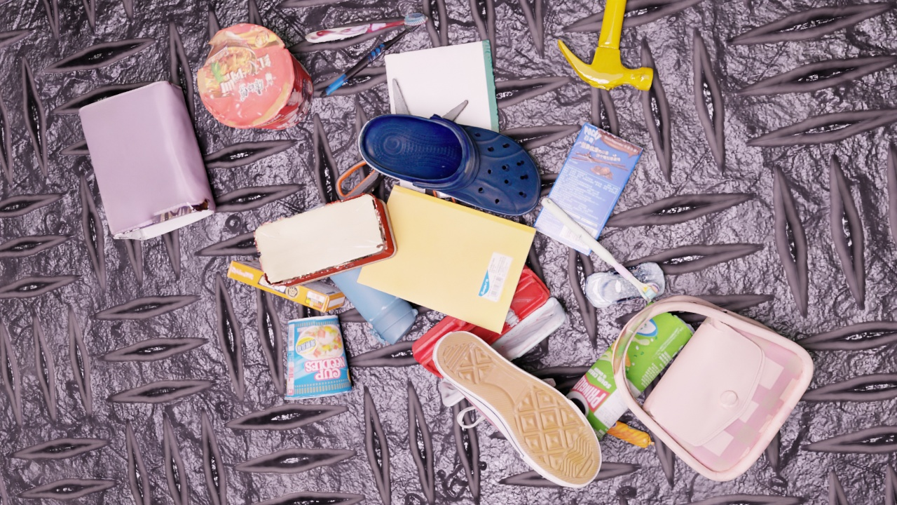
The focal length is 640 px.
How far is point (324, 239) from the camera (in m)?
0.80
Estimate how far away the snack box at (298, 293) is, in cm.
91.8
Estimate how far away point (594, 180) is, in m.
0.84
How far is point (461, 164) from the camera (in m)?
0.79
